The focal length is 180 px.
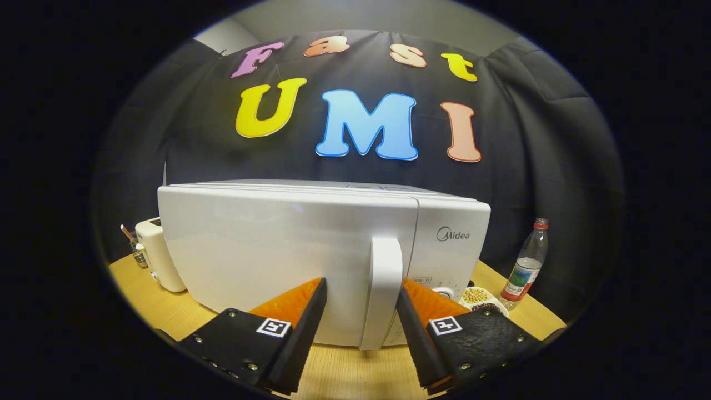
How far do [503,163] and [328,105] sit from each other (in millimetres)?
734

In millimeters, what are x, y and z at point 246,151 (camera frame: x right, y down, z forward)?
(-424, -236, 553)

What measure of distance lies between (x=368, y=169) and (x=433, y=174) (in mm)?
226

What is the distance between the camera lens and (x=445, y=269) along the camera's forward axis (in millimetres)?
135

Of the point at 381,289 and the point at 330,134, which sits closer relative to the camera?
the point at 381,289

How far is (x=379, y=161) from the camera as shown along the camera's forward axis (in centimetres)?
58.0

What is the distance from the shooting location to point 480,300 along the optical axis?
0.254 meters

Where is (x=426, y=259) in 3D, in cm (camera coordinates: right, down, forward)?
(5.2, 4.7, 13.2)

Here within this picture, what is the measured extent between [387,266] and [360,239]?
30 mm

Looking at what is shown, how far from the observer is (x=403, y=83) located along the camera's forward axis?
558 millimetres

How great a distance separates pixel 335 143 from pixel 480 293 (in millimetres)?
632

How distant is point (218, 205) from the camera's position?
12.0 cm

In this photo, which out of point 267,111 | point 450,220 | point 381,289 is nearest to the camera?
point 381,289

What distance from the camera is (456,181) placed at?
0.584m

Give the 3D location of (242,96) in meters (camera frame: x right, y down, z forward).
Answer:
(-0.519, -0.557, 0.523)

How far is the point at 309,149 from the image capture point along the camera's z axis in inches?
22.36

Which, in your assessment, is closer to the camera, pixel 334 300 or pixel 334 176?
pixel 334 300

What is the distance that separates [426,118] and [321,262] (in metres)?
0.671

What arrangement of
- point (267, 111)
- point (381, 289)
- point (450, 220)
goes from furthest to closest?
point (267, 111) > point (450, 220) > point (381, 289)

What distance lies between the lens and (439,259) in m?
0.132

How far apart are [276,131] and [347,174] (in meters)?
0.324

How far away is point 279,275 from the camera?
0.424 feet

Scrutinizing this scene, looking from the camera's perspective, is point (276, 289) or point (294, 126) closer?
point (276, 289)
